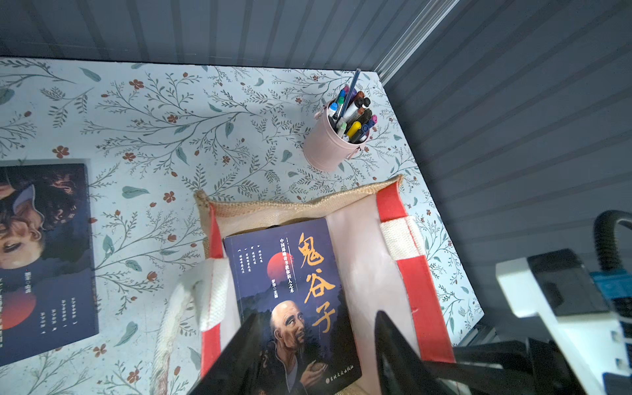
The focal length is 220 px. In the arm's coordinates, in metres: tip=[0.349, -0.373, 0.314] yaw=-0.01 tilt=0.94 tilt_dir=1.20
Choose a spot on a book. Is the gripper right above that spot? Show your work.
Book: pixel (56, 281)
Spot straight below the gripper: (232, 301)
Gap right in the image ~ -0.203 m
Gap up in the image ~ 0.023 m
Image right, in the arm's axes = (cos(yaw), sin(yaw)) = (cos(-0.01), sin(-0.01)) = (1.000, -0.010)
Image up, in the arm's axes = (-sin(yaw), cos(yaw)) = (0.010, 1.000)
Move = gap right * image right + gap up * image up = -0.203 * (1.000, -0.010) + 0.023 * (0.010, 1.000) = (-0.203, 0.025) m
New position = tip + move = (0.349, -0.373) + (-0.203, 0.025) = (0.146, -0.348) m
Length of the move = sqrt((-0.203)**2 + 0.025**2) = 0.205 m
Lined up (within 0.02 m)? 0.205 >= 0.02, so no
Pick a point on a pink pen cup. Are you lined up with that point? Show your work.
Pink pen cup: pixel (328, 150)
Spot straight below the gripper: (232, 301)
Gap right in the image ~ 0.129 m
Gap up in the image ~ 0.245 m
Image right, in the arm's axes = (cos(yaw), sin(yaw)) = (cos(-0.01), sin(-0.01)) = (1.000, -0.010)
Image up, in the arm's axes = (-sin(yaw), cos(yaw)) = (0.010, 1.000)
Move = gap right * image right + gap up * image up = 0.129 * (1.000, -0.010) + 0.245 * (0.010, 1.000) = (0.131, 0.244) m
New position = tip + move = (0.349, -0.373) + (0.131, 0.244) = (0.480, -0.129) m
Length of the move = sqrt(0.131**2 + 0.244**2) = 0.277 m
Lined up (within 0.02 m)? 0.277 >= 0.02, so no
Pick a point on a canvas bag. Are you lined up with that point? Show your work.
Canvas bag: pixel (376, 236)
Spot straight below the gripper: (232, 301)
Gap right in the image ~ 0.113 m
Gap up in the image ~ 0.064 m
Image right, in the arm's axes = (cos(yaw), sin(yaw)) = (cos(-0.01), sin(-0.01)) = (1.000, -0.010)
Image up, in the arm's axes = (-sin(yaw), cos(yaw)) = (0.010, 1.000)
Move = gap right * image right + gap up * image up = 0.113 * (1.000, -0.010) + 0.064 * (0.010, 1.000) = (0.114, 0.063) m
New position = tip + move = (0.349, -0.373) + (0.114, 0.063) = (0.463, -0.310) m
Length of the move = sqrt(0.114**2 + 0.063**2) = 0.130 m
Lined up (within 0.02 m)? 0.130 >= 0.02, so no
